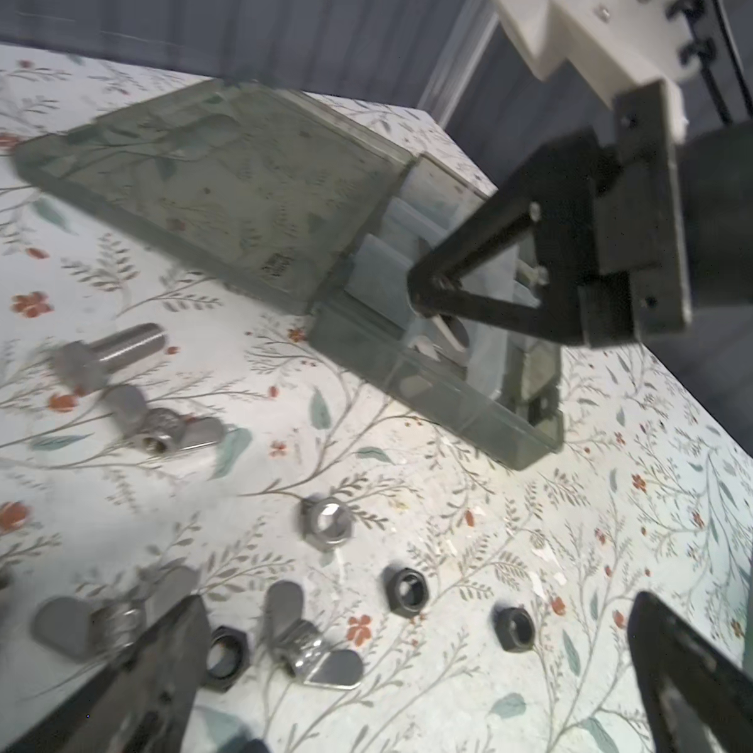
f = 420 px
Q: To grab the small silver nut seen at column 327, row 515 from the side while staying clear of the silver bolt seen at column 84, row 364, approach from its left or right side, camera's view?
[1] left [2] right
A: 2
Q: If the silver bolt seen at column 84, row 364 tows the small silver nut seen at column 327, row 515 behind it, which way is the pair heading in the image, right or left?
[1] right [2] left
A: 2
